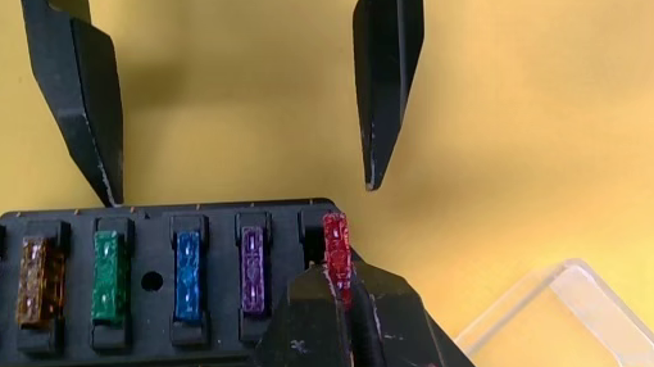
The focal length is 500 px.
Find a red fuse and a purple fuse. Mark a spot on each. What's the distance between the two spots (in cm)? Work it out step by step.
Red fuse: at (336, 230), depth ~ 10.4 cm
Purple fuse: at (253, 282), depth ~ 10.9 cm
Difference in the image plane ~ 2.1 cm
Depth difference = 10.9 - 10.4 = 0.5 cm
Straight-line distance = sqrt(difference in the image plane**2 + depth difference**2) = sqrt(2.1**2 + 0.5**2) = 2.2 cm
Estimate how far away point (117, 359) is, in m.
0.109
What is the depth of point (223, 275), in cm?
11.4
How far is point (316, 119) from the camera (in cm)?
15.9
